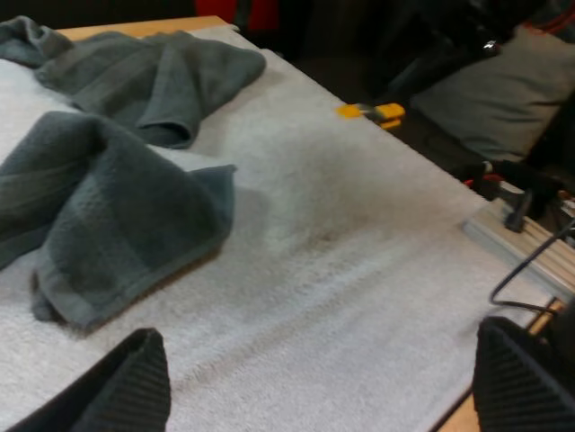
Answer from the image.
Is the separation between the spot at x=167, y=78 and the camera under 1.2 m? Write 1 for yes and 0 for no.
1
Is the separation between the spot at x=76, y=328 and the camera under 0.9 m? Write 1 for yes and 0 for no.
1
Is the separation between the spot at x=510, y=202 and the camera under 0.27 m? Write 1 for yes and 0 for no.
0
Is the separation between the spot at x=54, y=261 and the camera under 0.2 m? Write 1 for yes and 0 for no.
0
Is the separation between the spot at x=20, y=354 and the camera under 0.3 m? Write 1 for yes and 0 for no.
0
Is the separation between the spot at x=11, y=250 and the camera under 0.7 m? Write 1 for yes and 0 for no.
1
